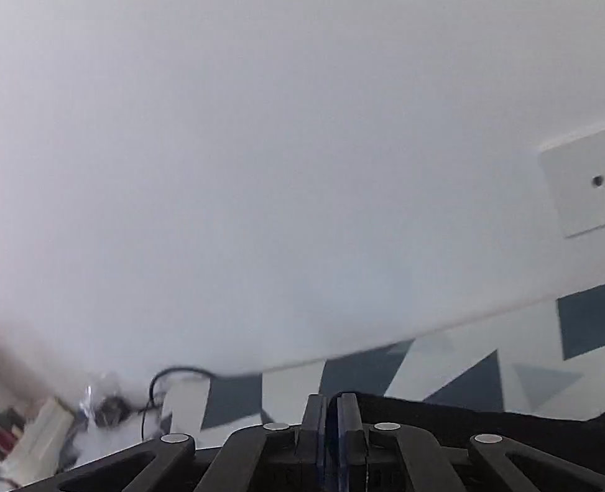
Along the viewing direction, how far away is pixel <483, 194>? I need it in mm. 359 mm
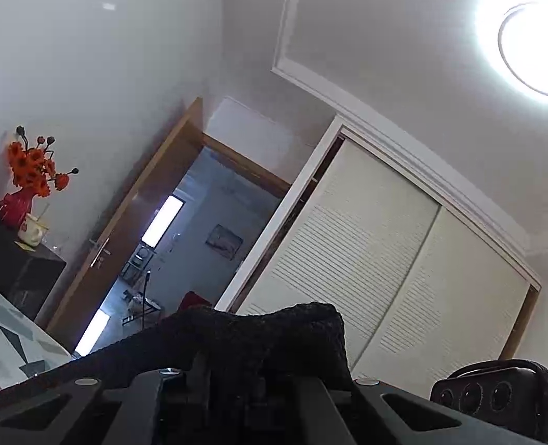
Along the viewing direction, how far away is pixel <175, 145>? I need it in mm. 2247 mm
